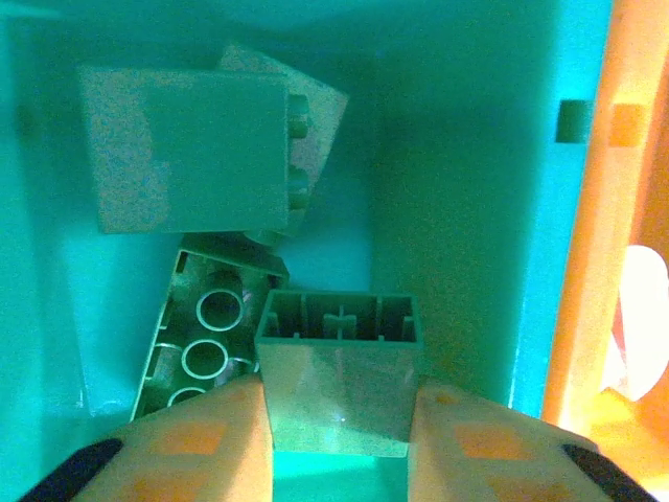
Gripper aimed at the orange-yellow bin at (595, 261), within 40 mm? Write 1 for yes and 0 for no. 0
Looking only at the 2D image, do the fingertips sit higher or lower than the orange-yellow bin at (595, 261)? Lower.
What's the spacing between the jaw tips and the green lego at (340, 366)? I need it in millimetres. Around 20 mm.
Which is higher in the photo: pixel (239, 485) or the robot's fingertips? The robot's fingertips.
